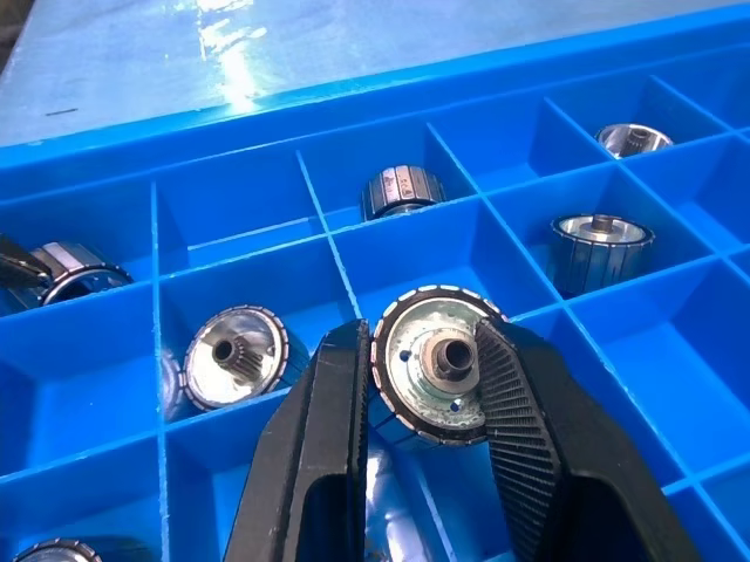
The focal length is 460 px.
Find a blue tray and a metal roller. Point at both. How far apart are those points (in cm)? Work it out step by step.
Blue tray: at (652, 340), depth ≈ 16.3 cm
Metal roller: at (423, 351), depth ≈ 10.4 cm
Gap across the image ≈ 8.8 cm
Depth gap = 16.3 - 10.4 = 5.9 cm
Straight-line distance = sqrt(gap across the image^2 + depth gap^2) = sqrt(8.8^2 + 5.9^2) = 10.6 cm
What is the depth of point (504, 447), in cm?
8.0
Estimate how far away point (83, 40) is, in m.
0.35
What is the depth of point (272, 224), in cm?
18.9
